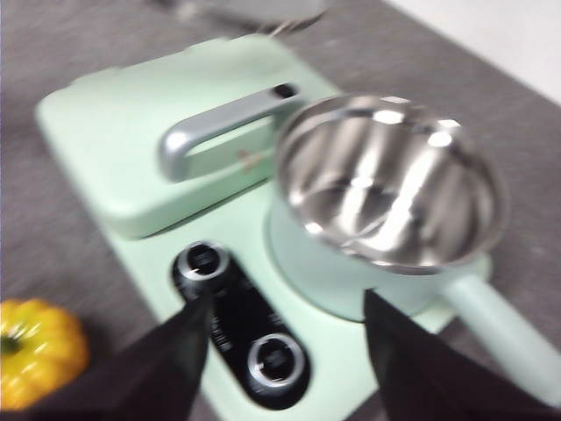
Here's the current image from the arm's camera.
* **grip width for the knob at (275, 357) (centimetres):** 3
